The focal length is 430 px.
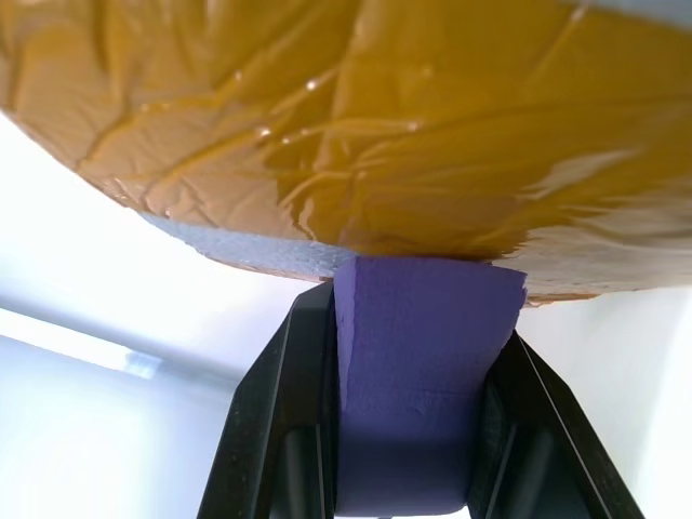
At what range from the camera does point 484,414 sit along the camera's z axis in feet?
0.223

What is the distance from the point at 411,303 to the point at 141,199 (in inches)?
1.86

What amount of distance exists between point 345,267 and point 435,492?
4.1 centimetres

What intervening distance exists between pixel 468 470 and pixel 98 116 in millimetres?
77

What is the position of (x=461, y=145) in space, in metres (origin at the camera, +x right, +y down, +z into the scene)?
(0.013, -0.014, 0.050)

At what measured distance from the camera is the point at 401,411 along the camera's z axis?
66 mm

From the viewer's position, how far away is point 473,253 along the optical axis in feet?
0.208

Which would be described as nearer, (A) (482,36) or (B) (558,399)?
(A) (482,36)

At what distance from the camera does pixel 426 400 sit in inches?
2.58

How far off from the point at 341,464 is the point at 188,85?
5.9 cm

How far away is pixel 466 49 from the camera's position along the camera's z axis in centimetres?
3.9

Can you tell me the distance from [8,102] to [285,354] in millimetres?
51

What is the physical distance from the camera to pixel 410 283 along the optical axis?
6.2 cm

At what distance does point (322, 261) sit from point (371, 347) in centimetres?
1.9

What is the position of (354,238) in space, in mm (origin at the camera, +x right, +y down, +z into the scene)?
(1, -4, 62)

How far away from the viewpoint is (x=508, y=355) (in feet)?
0.239

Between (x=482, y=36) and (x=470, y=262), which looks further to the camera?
(x=470, y=262)

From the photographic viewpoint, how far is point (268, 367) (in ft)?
0.229

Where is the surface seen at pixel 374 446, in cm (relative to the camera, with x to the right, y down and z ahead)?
(0.4, 2.9, 6.7)

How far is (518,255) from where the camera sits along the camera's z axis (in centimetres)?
6.5
